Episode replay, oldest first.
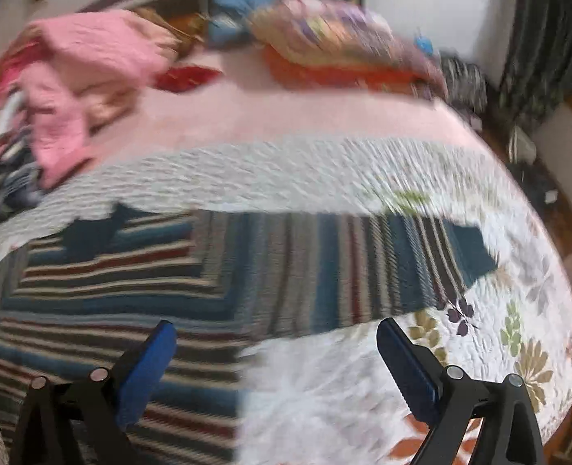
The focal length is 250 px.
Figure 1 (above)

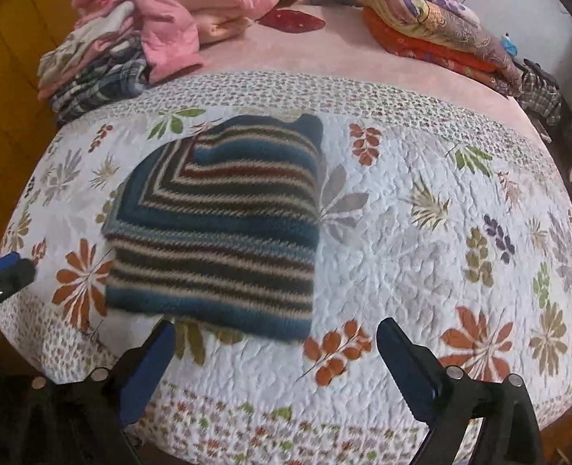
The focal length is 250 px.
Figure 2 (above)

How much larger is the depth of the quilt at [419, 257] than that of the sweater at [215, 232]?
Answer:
Approximately 4.3 cm.
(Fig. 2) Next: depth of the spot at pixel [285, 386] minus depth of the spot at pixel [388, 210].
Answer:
Approximately -9.5 cm.
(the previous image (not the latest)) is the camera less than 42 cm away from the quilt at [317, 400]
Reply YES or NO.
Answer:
YES.
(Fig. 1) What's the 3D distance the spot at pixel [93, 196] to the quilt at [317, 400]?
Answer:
Approximately 51.2 cm.
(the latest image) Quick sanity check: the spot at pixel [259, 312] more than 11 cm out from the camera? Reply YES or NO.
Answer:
YES.
